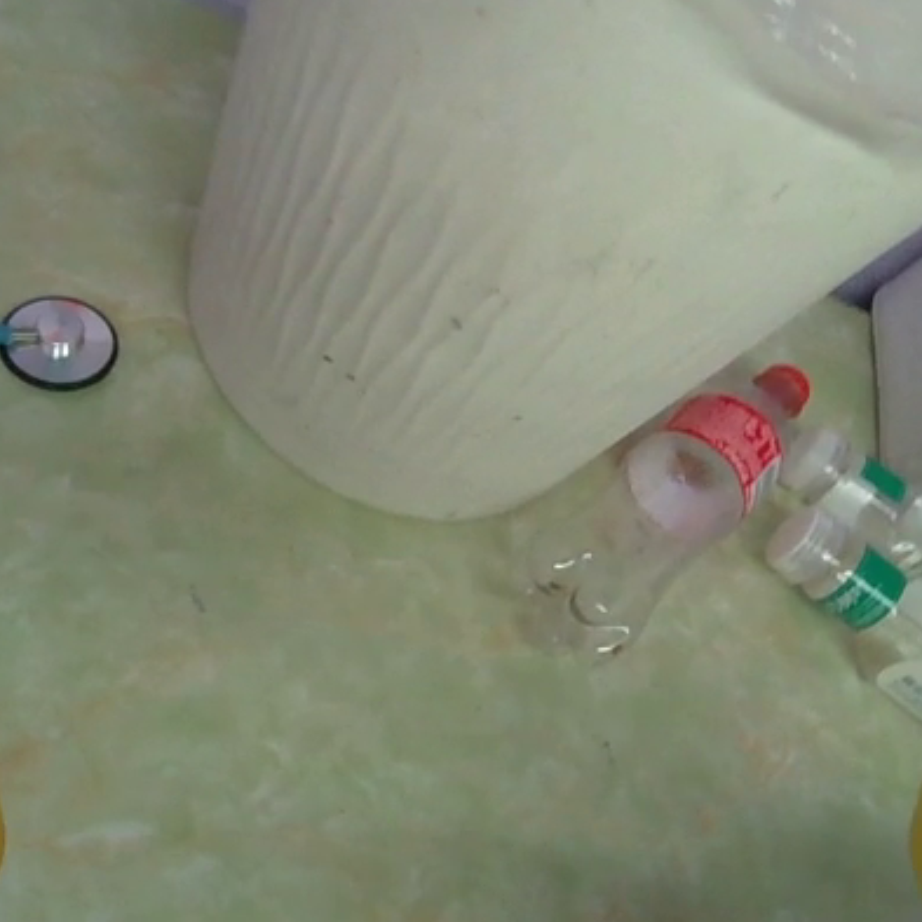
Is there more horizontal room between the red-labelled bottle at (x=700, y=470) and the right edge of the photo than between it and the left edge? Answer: no
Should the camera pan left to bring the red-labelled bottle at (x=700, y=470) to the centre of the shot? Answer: no
